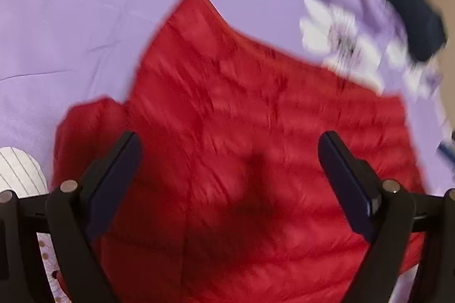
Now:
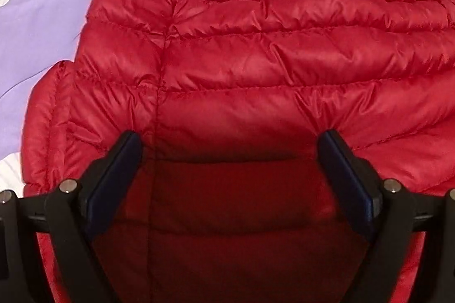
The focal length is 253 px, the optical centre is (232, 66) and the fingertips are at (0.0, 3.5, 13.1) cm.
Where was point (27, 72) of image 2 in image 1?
[35, 66]
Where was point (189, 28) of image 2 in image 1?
[220, 105]
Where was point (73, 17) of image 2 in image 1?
[91, 27]
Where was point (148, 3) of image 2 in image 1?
[191, 69]
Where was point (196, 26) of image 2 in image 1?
[224, 106]
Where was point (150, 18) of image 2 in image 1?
[190, 84]
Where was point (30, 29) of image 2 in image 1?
[41, 15]
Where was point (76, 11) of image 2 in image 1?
[94, 21]
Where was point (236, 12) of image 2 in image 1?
[253, 106]
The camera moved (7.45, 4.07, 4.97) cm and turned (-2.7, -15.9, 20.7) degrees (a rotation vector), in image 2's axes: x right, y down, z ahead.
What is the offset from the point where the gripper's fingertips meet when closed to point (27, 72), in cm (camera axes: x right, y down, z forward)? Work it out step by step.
Same point in image 1: (35, 66)
Lens distortion: too large to triangulate
Depth: about 18.1 cm
Right of the camera: about -19.4 cm
Down from the camera: about 0.6 cm
Offset = (right, down, depth) - fingertips = (-19.4, 0.6, 18.1) - (0.0, 3.5, 13.1) = (-19.4, -2.9, 5.0) cm
Between the fingers? no
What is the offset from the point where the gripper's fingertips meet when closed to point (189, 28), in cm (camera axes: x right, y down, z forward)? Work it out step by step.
Same point in image 1: (220, 105)
Lens distortion: small
Without the rotation = (220, 105) rotated by (2.7, 15.9, -20.7) degrees = (303, 83)
Shift in x = 303 - 189 = 114 px
Pixels from centre = 303 - 232 = 71 px
Depth = (focal length * move right - pixels from centre * move ahead) / shift = (253 * 7.45 - 71 * 4.97) / 114 = (1884.85 - 352.87) / 114 = 1531.98 / 114 = 13.4 cm
Right of the camera = (x - centre x) * depth / focal length = (189 - 232) * 13.4 / 253 = -2.3 cm
Down from the camera = (y - centre y) * depth / focal length = (28 - 66) * 13.4 / 253 = -2.0 cm
Offset = (right, down, depth) - fingertips = (-2.3, -2.0, 13.4) - (0.0, 3.5, 13.1) = (-2.3, -5.5, 0.3) cm
Between the fingers? no
